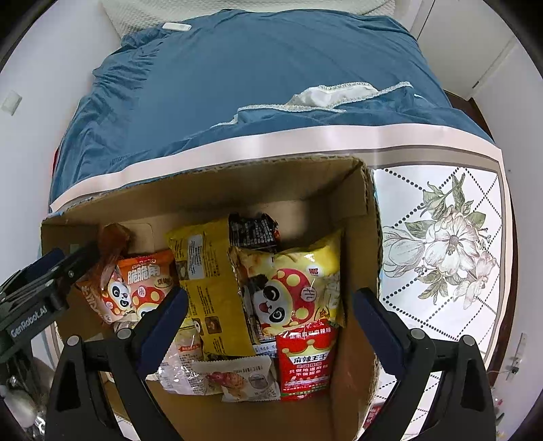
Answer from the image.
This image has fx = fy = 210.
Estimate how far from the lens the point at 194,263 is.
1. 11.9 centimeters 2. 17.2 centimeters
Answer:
2. 17.2 centimeters
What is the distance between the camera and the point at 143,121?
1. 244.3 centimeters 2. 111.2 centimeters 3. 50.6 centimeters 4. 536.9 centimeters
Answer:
3. 50.6 centimeters
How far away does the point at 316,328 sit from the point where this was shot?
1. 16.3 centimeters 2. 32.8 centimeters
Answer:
1. 16.3 centimeters
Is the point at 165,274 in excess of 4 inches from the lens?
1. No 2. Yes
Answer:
2. Yes
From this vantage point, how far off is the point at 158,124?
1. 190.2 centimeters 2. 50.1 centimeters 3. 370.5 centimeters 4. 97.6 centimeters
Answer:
2. 50.1 centimeters
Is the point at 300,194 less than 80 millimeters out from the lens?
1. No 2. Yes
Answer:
1. No
